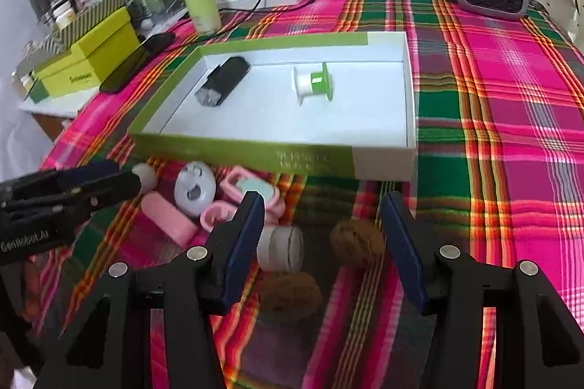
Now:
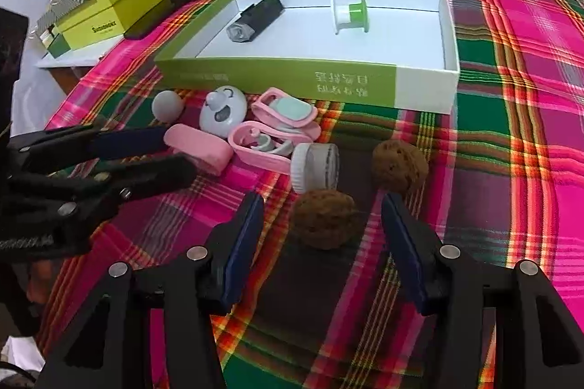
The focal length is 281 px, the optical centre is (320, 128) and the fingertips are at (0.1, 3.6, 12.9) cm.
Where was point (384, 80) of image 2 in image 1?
[342, 158]
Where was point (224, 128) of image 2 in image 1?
[196, 207]
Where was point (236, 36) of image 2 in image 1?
[204, 100]
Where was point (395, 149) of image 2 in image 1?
[351, 232]
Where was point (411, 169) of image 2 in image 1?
[367, 251]
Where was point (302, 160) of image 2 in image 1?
[266, 247]
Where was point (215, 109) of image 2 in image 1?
[187, 188]
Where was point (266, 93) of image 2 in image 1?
[233, 172]
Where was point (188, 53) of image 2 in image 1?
[157, 123]
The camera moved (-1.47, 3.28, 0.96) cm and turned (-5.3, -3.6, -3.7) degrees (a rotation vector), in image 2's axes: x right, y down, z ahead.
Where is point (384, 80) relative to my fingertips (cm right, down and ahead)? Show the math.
Match in image 1: (342, 158)
Lens distortion: small
Without the rotation = (342, 158) rotated by (5.3, 3.6, 3.7) degrees = (359, 134)
Disparity in y = 134 - 80 = 54 px
Pixels from centre = 134 - 128 = 6 px
Depth = (focal length * move down - pixels from centre * move ahead) / disparity = (281 * 3.28 - 6 * 0.96) / 54 = (921.68 - 5.76) / 54 = 915.92 / 54 = 17.0 cm
Right of the camera = (x - centre x) * depth / focal length = (384 - 320) * 17.0 / 281 = 3.9 cm
Down from the camera = (y - centre y) * depth / focal length = (80 - 128) * 17.0 / 281 = -2.9 cm
Offset = (right, down, depth) - fingertips = (3.9, -2.9, 17.0) - (0.1, 3.6, 12.9) = (3.8, -6.5, 4.1) cm
Between the fingers? no
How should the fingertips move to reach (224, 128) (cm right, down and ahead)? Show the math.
Match in image 1: (196, 207)
Lens distortion: too large to triangulate
Depth: about 17.4 cm
Right of the camera: about -6.2 cm
Down from the camera: about 0.0 cm
Offset = (right, down, depth) - fingertips = (-6.2, 0.0, 17.4) - (0.1, 3.6, 12.9) = (-6.3, -3.6, 4.5) cm
Between the fingers? no
